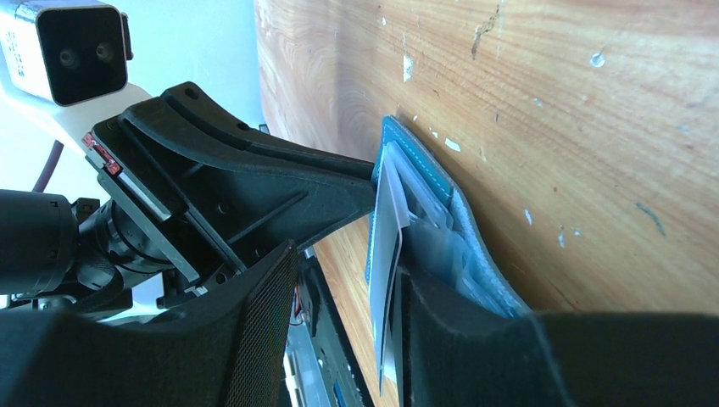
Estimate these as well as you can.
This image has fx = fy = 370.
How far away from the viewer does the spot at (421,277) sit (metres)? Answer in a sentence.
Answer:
From where the picture was taken, the spot at (421,277) is about 0.101 m away.
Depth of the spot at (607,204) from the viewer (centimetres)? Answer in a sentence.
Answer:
The spot at (607,204) sits 7.5 cm from the camera.
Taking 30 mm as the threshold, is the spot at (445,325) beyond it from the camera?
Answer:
yes
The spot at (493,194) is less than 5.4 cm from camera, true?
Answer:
no
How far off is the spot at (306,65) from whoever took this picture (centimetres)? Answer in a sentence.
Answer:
Along the camera's viewing axis, the spot at (306,65) is 29.8 cm out.
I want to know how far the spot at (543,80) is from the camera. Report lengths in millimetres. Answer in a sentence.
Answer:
The spot at (543,80) is at a depth of 86 mm.
